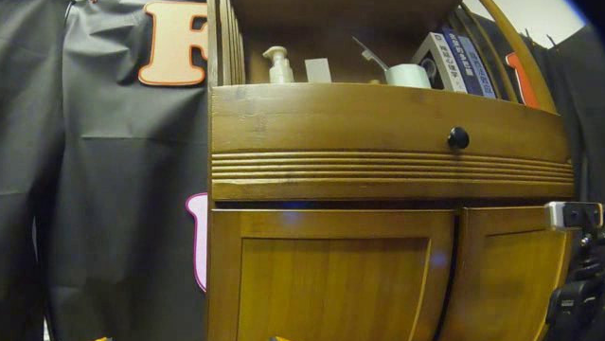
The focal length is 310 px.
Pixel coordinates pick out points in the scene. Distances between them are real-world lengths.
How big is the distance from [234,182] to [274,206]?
0.157 ft

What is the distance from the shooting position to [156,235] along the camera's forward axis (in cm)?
57.0

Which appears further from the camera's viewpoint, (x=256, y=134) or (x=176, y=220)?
(x=176, y=220)

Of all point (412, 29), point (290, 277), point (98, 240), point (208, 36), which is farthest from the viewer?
point (412, 29)

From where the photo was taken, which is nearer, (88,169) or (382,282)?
(382,282)

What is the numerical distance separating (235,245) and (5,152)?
439mm

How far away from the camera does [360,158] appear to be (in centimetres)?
31.1

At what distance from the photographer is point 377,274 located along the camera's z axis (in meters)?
0.30

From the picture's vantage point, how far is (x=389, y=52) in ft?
2.43

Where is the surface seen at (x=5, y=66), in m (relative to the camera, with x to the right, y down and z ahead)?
(-0.532, -0.268, 0.342)

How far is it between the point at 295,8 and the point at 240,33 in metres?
0.17

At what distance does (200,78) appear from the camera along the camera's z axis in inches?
27.03

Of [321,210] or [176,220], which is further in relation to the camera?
[176,220]

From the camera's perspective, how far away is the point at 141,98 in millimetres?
614

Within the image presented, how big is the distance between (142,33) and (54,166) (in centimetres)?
48.8

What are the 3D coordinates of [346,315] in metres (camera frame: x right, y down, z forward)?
(0.059, 0.168, 0.289)

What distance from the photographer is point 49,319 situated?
0.37 m

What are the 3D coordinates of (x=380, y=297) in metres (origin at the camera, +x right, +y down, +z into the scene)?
(0.094, 0.146, 0.295)

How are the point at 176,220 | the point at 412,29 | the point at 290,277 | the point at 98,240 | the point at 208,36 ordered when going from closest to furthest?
the point at 290,277 < the point at 208,36 < the point at 98,240 < the point at 176,220 < the point at 412,29

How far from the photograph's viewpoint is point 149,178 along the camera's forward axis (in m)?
0.57

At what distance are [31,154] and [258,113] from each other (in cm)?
43.1

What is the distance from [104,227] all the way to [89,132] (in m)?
0.24

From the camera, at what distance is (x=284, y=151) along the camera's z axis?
0.31m
